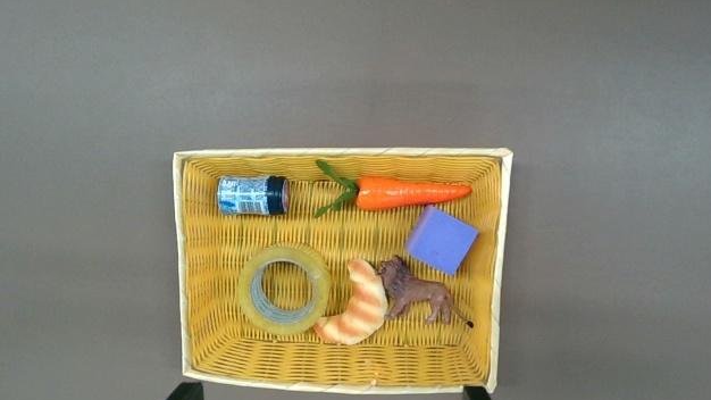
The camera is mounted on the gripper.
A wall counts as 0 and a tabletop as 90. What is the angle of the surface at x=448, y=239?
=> 89°
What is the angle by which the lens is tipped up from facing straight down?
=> 4°
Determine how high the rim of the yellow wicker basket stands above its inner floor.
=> 65mm
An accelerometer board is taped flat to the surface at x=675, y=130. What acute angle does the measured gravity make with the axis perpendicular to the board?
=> 0°
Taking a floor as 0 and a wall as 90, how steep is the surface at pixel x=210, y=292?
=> 71°
